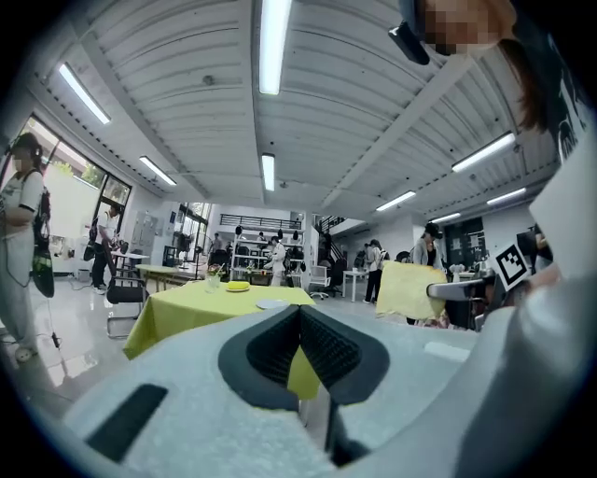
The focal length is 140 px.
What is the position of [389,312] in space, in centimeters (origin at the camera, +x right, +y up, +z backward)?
(19.5, -16.3, -24.8)

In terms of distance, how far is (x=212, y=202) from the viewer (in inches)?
167.10

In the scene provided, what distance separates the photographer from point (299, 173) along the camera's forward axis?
3065mm

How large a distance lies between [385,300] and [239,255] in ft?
12.304

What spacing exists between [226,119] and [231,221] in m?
3.800

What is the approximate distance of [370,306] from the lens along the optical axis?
2869 millimetres

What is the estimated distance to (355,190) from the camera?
3545mm

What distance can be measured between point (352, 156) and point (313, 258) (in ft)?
11.784

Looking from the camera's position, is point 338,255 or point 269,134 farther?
point 338,255

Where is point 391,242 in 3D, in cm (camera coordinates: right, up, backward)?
(370.6, -25.0, -500.3)

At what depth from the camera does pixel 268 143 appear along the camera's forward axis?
2.187 metres

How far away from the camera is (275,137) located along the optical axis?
2.054 meters

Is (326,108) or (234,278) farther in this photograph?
(234,278)

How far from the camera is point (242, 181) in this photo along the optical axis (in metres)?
3.463

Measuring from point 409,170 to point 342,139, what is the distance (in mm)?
1697

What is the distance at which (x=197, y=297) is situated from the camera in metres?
0.594

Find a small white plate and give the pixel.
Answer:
[271,304]

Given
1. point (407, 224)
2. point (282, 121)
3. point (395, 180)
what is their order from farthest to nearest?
point (407, 224) → point (395, 180) → point (282, 121)
